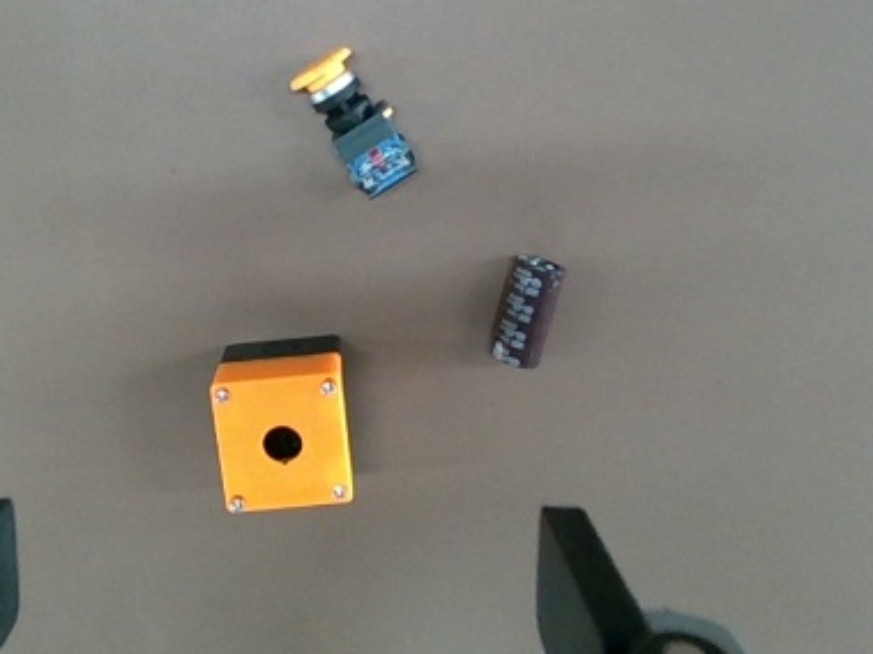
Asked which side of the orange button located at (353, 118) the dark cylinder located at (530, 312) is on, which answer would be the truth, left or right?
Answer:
right
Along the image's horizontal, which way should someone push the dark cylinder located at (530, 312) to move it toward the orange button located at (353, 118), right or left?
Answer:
left
